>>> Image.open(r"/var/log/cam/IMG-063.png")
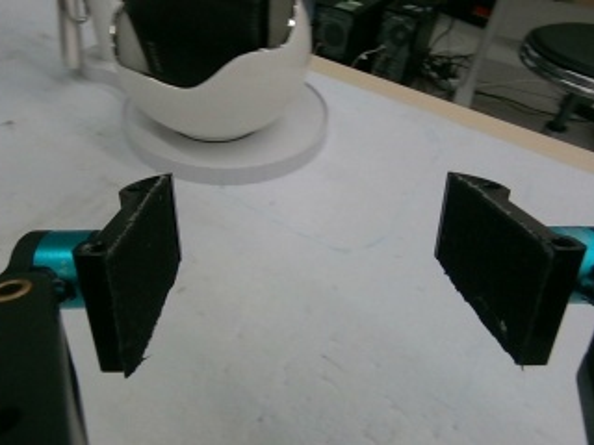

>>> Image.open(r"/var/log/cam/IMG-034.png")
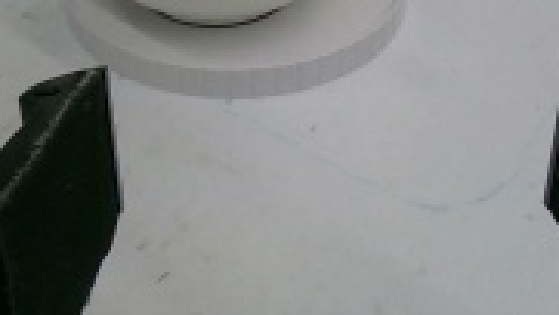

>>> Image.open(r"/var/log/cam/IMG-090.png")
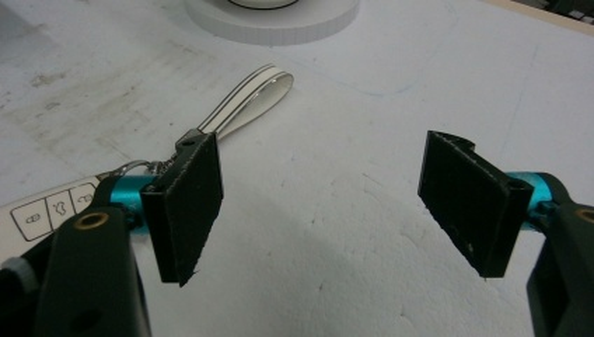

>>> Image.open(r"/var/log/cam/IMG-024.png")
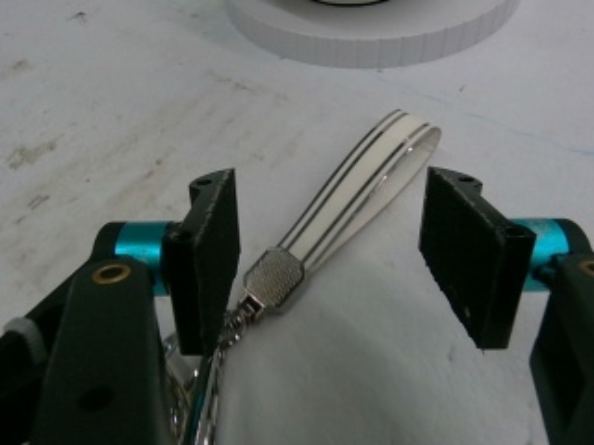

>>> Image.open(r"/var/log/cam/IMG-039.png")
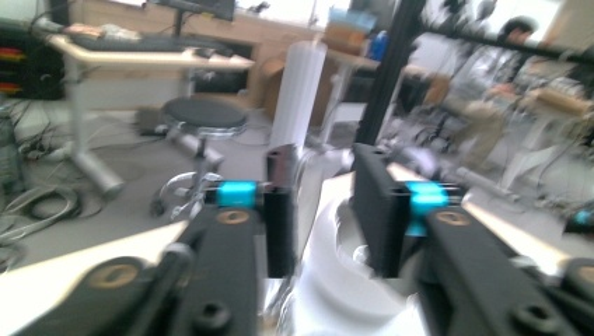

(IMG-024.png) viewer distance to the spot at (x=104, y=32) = 0.232 meters
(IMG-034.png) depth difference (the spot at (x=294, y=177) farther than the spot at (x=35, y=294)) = 0.172 meters
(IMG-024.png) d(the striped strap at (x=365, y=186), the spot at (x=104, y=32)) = 0.194 meters
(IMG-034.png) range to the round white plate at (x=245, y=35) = 0.291 meters
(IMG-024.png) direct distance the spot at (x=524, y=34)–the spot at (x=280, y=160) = 0.138 meters
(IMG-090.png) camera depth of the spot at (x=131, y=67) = 0.227 meters
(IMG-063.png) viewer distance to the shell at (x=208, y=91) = 0.235 meters
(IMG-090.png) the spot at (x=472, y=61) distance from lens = 0.248 meters
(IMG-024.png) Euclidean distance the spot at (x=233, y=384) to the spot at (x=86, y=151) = 0.125 meters
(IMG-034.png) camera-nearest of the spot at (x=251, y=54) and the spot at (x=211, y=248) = the spot at (x=211, y=248)
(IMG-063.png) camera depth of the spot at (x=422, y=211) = 0.281 meters
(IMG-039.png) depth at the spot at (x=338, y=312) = 0.310 meters
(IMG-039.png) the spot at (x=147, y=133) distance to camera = 1.959 meters
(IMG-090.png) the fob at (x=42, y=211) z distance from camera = 0.141 meters
